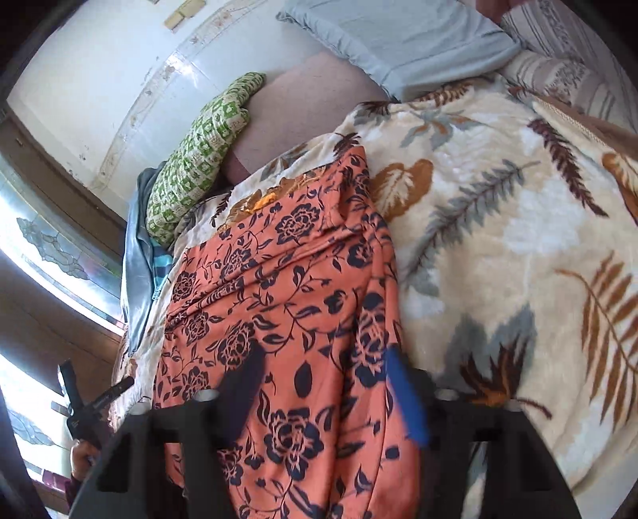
What depth would a depth sensor at the camera report for the spot at column 509, row 410, in inches? Answer in JSON. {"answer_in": 2.3}
what depth is the spot at column 225, row 416 at
(Unit: inches) Answer in JSON. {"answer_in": 2.7}
In this picture, how far from the camera is the spot at column 209, row 154, in inches? Answer in JSON. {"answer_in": 21.5}
Where along the depth axis is the spot at column 158, row 141, counting from the camera, in inches? Answer in JSON. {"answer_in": 31.7}
I want to know how far the spot at column 133, row 339 is from the camera. (Unit: inches) Answer in JSON. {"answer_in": 21.5}
